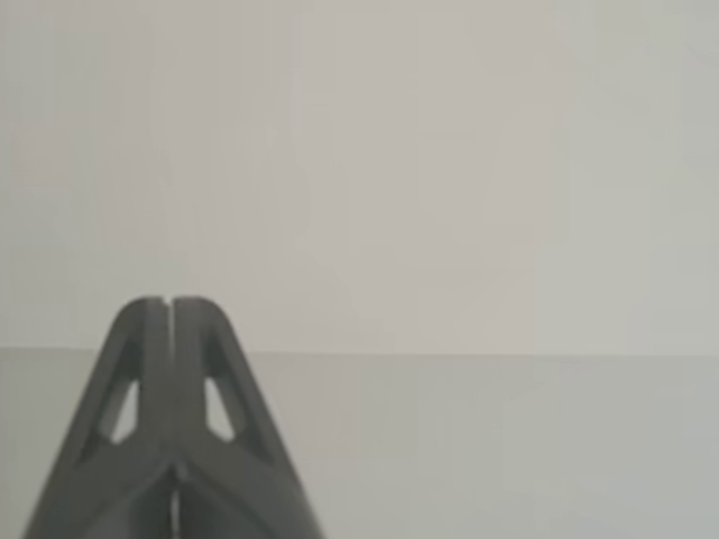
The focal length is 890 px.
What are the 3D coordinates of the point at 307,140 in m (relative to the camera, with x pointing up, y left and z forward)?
(0.080, 0.033, 0.562)

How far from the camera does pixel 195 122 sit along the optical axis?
0.537 metres

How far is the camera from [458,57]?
53.3 centimetres

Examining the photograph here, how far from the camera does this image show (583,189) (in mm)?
601

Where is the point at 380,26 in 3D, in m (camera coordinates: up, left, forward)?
(0.139, -0.012, 0.512)

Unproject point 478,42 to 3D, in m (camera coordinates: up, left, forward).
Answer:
(0.131, -0.067, 0.527)

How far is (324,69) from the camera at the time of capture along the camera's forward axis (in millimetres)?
527

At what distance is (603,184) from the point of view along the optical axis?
1.961 ft

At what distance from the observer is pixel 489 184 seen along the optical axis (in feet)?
1.944

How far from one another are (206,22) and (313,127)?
98mm

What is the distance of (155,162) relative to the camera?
0.556 metres

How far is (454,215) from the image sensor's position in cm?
60.6

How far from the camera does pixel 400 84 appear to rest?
1.774ft
